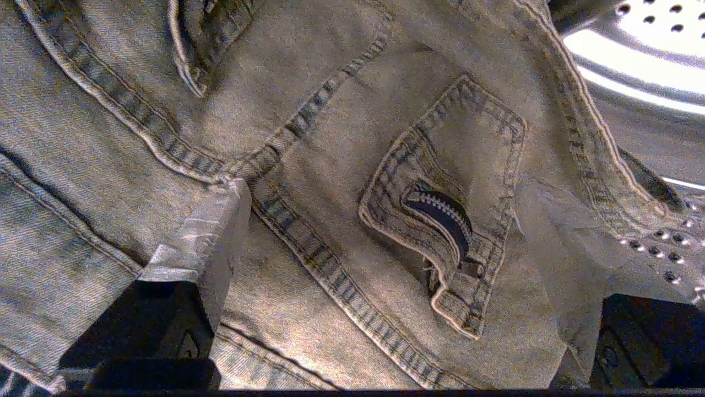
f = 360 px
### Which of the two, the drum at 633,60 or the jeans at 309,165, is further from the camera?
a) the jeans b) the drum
b

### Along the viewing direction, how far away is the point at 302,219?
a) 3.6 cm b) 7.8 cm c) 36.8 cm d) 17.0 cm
d

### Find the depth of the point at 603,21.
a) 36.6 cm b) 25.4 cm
b

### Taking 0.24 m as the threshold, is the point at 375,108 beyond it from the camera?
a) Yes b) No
b

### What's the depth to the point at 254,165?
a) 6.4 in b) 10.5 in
a

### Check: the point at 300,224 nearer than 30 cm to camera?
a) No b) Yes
b

